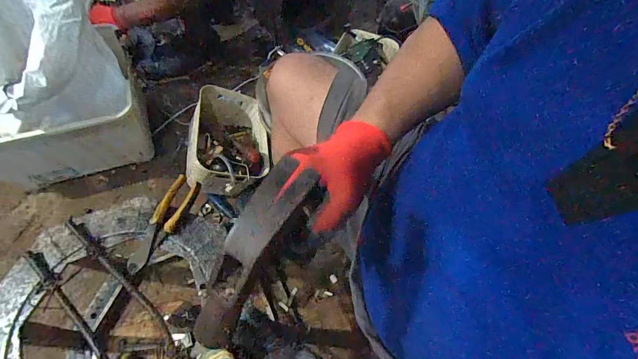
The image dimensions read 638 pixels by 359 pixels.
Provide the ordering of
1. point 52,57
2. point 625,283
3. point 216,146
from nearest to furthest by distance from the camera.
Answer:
point 625,283
point 52,57
point 216,146

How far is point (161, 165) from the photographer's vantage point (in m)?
1.03

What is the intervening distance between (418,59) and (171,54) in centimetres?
105.0

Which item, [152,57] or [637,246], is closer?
[637,246]

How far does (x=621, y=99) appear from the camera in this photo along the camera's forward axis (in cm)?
30.5

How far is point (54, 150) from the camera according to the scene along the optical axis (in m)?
0.84

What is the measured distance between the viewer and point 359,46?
1.13 metres

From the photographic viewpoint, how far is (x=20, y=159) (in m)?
0.83

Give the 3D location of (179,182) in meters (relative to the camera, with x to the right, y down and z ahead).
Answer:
(-0.244, 0.006, 0.580)

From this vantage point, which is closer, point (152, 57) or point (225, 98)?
point (225, 98)

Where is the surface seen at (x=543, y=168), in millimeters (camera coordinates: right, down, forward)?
(227, -11, 334)

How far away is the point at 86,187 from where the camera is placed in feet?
3.12

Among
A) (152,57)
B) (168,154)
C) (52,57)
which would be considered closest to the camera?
(52,57)

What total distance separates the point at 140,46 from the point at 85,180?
48.3 centimetres

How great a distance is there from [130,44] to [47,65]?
506 mm

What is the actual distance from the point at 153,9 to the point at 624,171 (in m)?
1.17

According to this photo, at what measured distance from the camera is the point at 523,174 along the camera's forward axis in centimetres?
34.1

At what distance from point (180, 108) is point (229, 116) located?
18.7 centimetres

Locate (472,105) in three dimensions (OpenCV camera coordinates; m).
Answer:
(0.167, -0.080, 0.360)

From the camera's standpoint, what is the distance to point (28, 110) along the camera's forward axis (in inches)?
26.64

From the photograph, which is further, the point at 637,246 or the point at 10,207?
the point at 10,207

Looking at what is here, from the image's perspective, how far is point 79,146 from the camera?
851mm

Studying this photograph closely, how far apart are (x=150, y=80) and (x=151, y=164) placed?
0.935 feet
